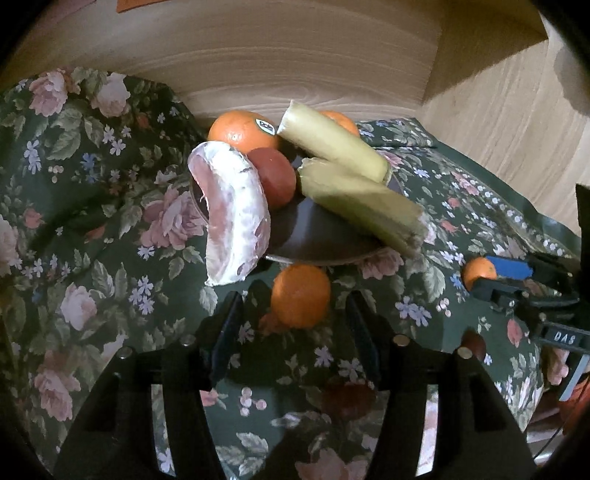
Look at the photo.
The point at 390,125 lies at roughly 0.345 m from the camera.
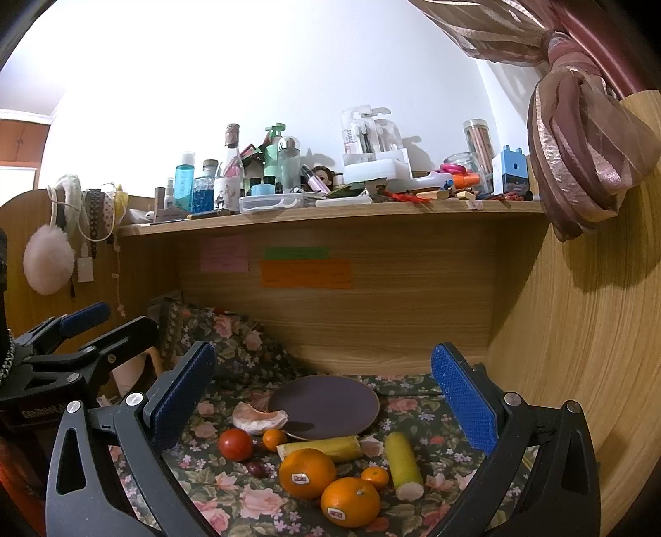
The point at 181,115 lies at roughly 0.583 m from the camera.
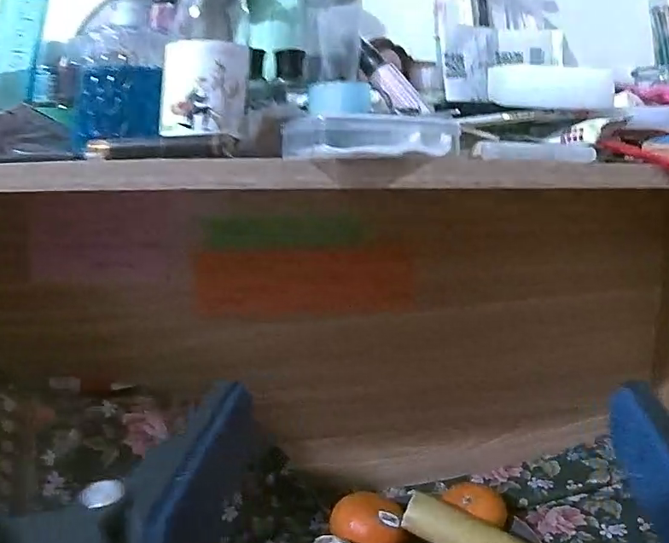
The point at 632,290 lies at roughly 0.537 m from the camera.
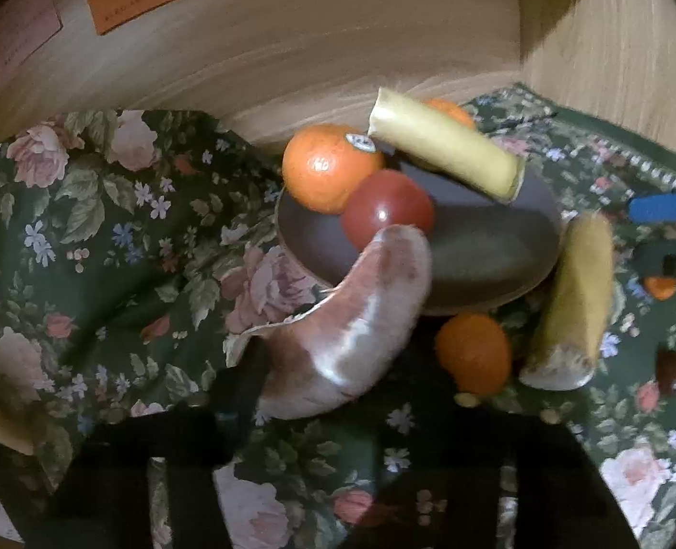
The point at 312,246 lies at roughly 0.171 m from the camera.
